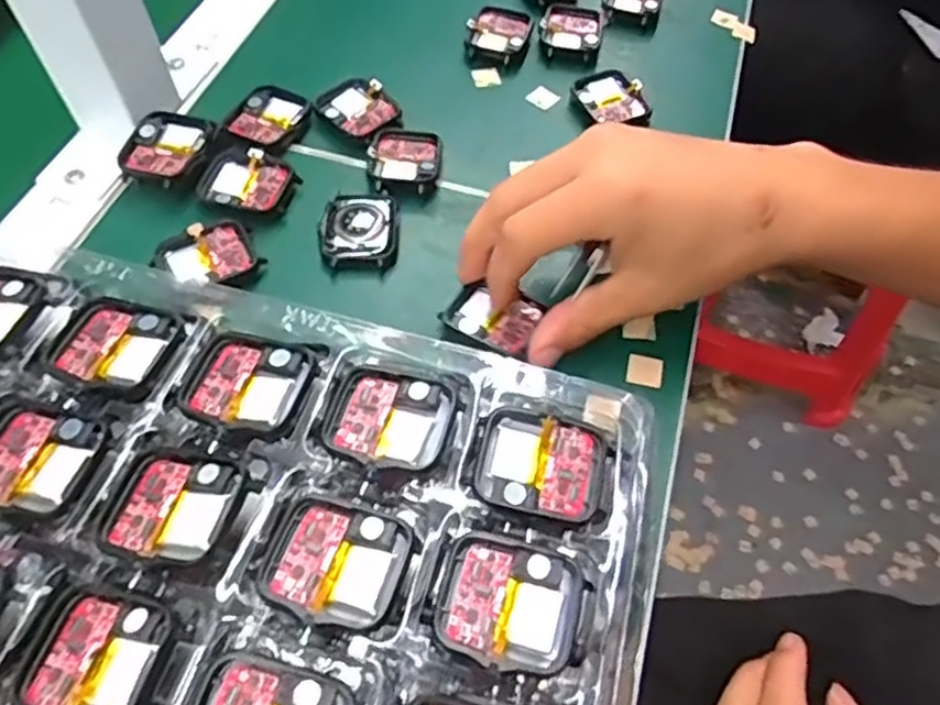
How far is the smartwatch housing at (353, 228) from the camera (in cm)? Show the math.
Edge pixels: (318, 232), (398, 232)
Real size: about 4.0 cm
Size in the image = 398 - 318 = 80 px
Focal length: about 740 px
Depth = focal length * real size / size in the image = 740 * 4.0 / 80 = 37.0 cm
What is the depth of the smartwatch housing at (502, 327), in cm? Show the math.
Edge pixels: (447, 306), (533, 332)
Real size: about 4.1 cm
Size in the image = sqrt((533 - 447)^2 + (332 - 306)^2) = 90 px
Depth = focal length * real size / size in the image = 740 * 4.1 / 90 = 33.7 cm
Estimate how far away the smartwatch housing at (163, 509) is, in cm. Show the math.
Edge pixels: (110, 512), (230, 512)
Real size: about 3.9 cm
Size in the image = 230 - 110 = 120 px
Depth = focal length * real size / size in the image = 740 * 3.9 / 120 = 24.1 cm
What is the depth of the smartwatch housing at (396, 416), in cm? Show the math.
Edge pixels: (338, 408), (445, 438)
Real size: about 4.0 cm
Size in the image = sqrt((445 - 338)^2 + (438 - 408)^2) = 111 px
Depth = focal length * real size / size in the image = 740 * 4.0 / 111 = 26.7 cm
